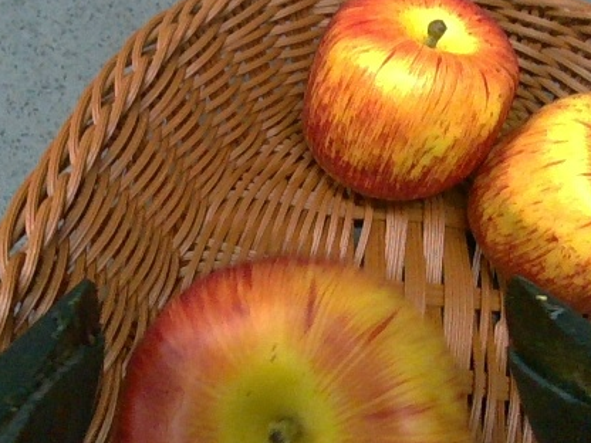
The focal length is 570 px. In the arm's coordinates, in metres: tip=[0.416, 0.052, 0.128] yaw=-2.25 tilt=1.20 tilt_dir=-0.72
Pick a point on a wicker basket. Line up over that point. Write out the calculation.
Wicker basket: at (178, 172)
Spot straight below the gripper: (284, 295)
Error right in the image ≈ -0.022 m
Error up in the image ≈ 0.077 m
Image right, in the arm's axes = (cos(yaw), sin(yaw)) = (cos(-2.25), sin(-2.25)) = (-0.628, -0.778)
Image up, in the arm's axes = (-sin(yaw), cos(yaw)) = (0.778, -0.628)
Move = error right * image right + error up * image up = -0.022 * (-0.628, -0.778) + 0.077 * (0.778, -0.628) = (0.074, -0.031) m
Target = tip + move = (0.416, 0.052) + (0.074, -0.031) = (0.490, 0.021) m
Distance to move = sqrt(0.074^2 + (-0.031)^2) = 0.080 m
Lined up before the move (within 0.02 m)? 0.080 >= 0.02, so no
